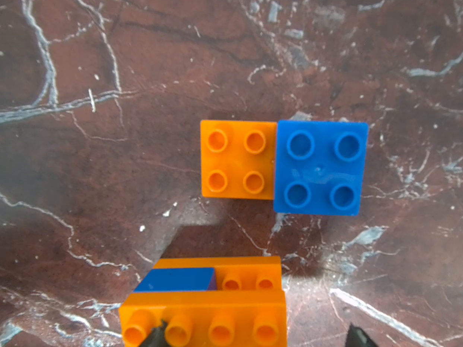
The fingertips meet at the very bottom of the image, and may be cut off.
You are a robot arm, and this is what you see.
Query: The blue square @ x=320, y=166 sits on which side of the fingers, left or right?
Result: right
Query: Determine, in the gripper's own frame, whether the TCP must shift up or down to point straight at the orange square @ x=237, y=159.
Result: up
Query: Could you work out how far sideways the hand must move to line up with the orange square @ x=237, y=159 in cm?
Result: left: 0.9 centimetres
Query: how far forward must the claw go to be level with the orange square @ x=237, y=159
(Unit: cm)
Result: around 4.2 centimetres
